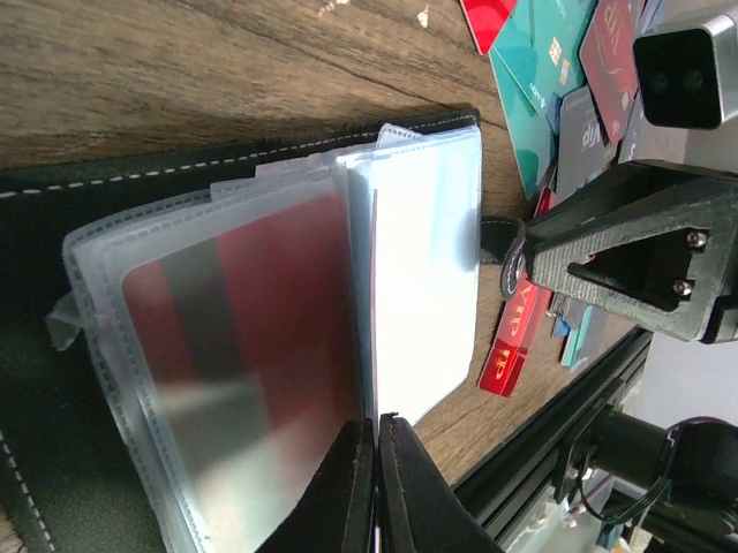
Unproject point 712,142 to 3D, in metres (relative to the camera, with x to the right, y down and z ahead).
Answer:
(0.149, -0.061, 0.197)

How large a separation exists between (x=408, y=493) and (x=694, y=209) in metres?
0.169

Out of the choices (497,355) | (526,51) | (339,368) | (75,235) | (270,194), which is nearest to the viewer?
(75,235)

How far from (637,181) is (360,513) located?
0.207 meters

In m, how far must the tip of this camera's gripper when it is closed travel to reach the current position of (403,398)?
0.054

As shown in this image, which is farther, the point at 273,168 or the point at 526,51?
the point at 526,51

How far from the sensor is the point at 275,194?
0.087 meters

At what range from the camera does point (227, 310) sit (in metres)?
0.084

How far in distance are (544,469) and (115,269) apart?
0.391m

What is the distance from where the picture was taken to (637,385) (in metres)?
0.682

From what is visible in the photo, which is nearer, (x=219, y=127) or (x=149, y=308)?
(x=149, y=308)

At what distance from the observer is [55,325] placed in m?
0.073

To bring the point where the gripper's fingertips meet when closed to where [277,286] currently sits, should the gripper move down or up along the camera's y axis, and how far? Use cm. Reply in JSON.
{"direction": "up", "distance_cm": 3.3}

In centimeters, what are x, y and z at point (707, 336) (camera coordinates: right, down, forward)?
(14.1, 2.4, 18.9)

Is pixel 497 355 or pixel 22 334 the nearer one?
pixel 22 334

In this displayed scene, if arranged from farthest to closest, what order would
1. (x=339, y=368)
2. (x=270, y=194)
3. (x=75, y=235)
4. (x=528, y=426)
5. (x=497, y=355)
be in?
(x=528, y=426), (x=497, y=355), (x=339, y=368), (x=270, y=194), (x=75, y=235)

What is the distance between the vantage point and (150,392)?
7.5 centimetres

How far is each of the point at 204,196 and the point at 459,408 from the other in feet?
0.564

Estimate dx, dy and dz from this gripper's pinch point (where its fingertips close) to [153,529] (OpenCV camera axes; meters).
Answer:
(-0.050, 0.021, 0.005)

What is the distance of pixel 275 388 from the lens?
0.322 feet

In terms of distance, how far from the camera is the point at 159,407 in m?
0.076

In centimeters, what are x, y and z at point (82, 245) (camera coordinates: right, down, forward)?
(-4.1, -0.5, 6.2)

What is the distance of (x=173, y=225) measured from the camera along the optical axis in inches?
2.83

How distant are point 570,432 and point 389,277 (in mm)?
353

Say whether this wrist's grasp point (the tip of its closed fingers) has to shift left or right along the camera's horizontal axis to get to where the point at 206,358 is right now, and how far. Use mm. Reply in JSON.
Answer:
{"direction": "left", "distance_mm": 31}

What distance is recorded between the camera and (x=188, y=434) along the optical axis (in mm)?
82

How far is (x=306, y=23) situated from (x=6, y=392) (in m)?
0.094
